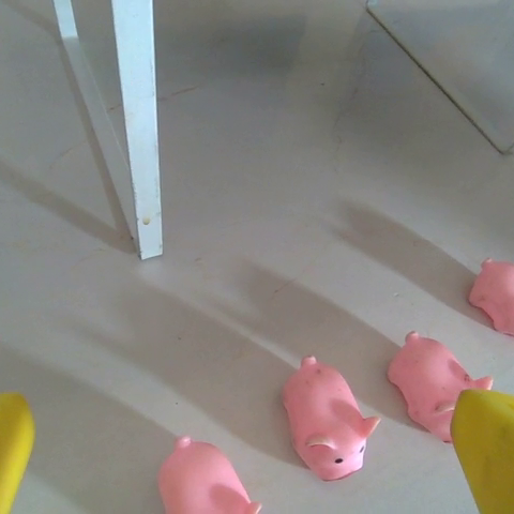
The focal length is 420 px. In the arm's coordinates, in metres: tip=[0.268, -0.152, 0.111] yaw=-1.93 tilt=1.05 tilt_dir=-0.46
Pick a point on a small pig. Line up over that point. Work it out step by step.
Small pig: pixel (330, 428)
Spot straight below the gripper: (207, 463)
Error right in the image ≈ 0.048 m
Error up in the image ≈ 0.014 m
Image right, in the arm's axes = (cos(yaw), sin(yaw)) = (cos(-1.93), sin(-1.93)) = (-0.352, -0.936)
Image up, in the arm's axes = (-sin(yaw), cos(yaw)) = (0.936, -0.352)
Move = error right × image right + error up × image up = 0.048 × (-0.352, -0.936) + 0.014 × (0.936, -0.352) = (-0.004, -0.050) m
Goal = tip + move = (0.268, -0.152) + (-0.004, -0.050) = (0.264, -0.202) m
Length of the move = √((-0.004)² + (-0.050)²) = 0.050 m
Lined up already (within 0.02 m)? 0.050 ≥ 0.02, so no
